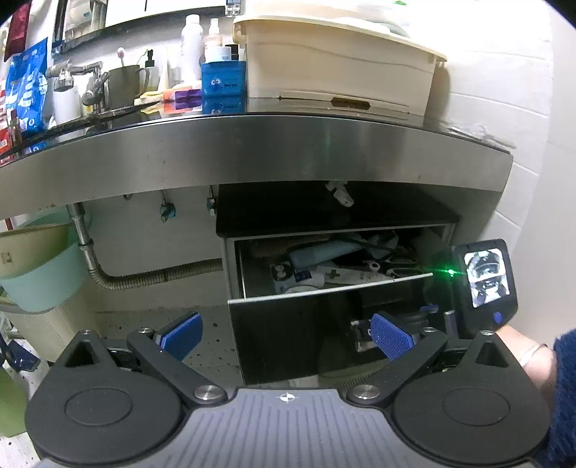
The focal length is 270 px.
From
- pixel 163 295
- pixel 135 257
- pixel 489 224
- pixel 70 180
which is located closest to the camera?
pixel 70 180

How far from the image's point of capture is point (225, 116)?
0.23 metres

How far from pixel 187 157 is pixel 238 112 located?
0.07 metres

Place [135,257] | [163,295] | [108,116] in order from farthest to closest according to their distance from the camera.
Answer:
[163,295] → [135,257] → [108,116]

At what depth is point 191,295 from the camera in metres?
1.03

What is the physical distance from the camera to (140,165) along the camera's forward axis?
9.38 inches

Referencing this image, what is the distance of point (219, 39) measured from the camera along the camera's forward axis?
20.58 inches

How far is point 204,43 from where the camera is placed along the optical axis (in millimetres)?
526

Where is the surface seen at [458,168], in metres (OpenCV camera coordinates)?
(0.242, -0.113, 0.318)

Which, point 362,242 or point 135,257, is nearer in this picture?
point 362,242

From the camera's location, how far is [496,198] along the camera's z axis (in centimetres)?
37.4

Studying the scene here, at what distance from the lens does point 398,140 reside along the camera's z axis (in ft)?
0.92

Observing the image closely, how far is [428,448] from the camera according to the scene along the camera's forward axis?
38 mm

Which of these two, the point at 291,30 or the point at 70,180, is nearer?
the point at 70,180

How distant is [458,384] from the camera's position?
56 mm

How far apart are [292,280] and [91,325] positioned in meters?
0.80

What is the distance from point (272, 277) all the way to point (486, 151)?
41.1 cm

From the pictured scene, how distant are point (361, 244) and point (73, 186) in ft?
1.58

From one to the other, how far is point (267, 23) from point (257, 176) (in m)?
0.31

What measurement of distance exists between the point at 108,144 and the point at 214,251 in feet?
2.30

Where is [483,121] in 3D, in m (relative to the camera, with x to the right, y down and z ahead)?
(0.365, -0.237, 0.364)

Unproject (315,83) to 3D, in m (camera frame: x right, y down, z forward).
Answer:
(0.049, -0.299, 0.425)

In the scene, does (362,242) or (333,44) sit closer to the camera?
(333,44)
